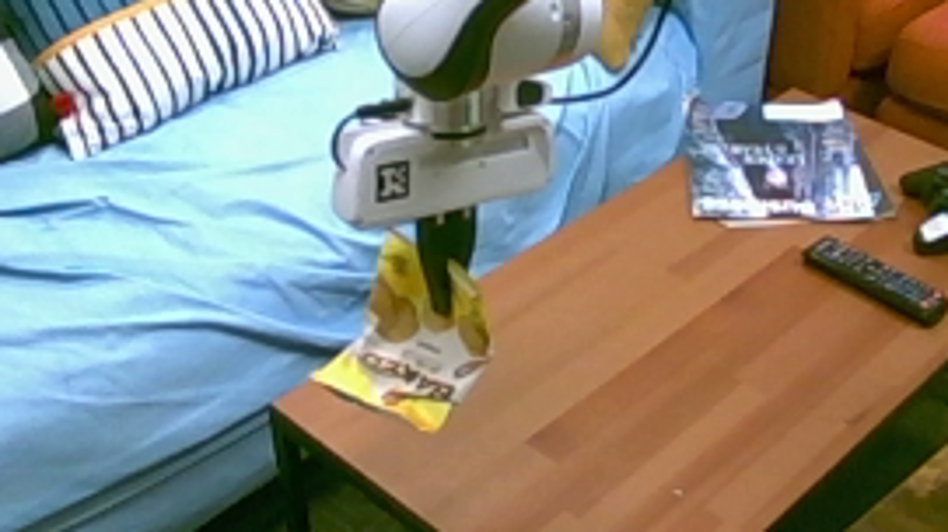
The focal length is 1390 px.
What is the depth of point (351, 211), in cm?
107.1
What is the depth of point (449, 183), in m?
1.120
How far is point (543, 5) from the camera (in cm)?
97.3
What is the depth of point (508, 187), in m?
1.160
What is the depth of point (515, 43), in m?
0.955
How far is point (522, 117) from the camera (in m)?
1.135
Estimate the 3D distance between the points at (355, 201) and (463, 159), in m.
0.105
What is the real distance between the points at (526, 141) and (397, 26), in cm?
24.5
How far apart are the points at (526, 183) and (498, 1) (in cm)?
29.1
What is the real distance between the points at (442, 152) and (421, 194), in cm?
3.8
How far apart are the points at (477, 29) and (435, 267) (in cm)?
29.1
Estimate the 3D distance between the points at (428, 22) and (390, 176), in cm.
18.8
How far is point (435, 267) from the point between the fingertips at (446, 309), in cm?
4.7
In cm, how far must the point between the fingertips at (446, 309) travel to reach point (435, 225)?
8.7
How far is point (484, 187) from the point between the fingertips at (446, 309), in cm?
11.5
